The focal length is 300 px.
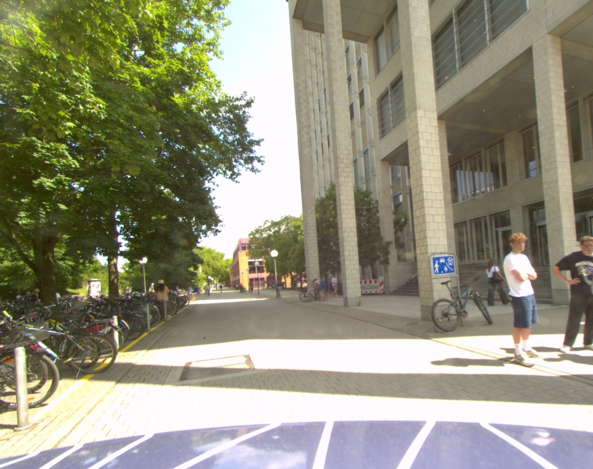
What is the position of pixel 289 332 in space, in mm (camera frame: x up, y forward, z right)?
(-2846, 8487, -147)

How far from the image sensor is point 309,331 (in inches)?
327

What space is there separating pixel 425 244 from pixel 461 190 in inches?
617

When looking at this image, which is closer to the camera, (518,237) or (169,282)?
(518,237)

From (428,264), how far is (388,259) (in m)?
11.9

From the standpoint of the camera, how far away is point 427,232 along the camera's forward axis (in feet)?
24.7

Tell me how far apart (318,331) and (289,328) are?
1.37 metres

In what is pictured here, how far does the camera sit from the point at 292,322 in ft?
34.0

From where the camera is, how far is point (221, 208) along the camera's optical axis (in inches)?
798

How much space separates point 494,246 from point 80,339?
794 inches

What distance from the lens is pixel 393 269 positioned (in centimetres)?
1909

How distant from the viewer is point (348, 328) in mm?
8349

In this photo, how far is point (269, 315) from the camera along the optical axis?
12935 mm

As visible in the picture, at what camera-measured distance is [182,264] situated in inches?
1798

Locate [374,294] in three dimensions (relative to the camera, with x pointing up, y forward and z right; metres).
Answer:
(-4.35, 20.76, 5.72)

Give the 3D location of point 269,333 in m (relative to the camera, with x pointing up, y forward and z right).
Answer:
(-2.87, 8.54, -0.74)

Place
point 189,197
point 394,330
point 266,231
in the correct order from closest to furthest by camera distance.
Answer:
1. point 394,330
2. point 189,197
3. point 266,231

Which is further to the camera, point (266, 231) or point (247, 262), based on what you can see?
point (247, 262)

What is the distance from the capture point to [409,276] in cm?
1935

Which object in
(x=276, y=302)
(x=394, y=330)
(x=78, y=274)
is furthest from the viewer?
(x=78, y=274)

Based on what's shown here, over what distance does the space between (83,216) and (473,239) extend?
20877mm

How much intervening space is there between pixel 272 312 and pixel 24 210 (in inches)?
362

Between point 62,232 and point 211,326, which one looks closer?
point 62,232
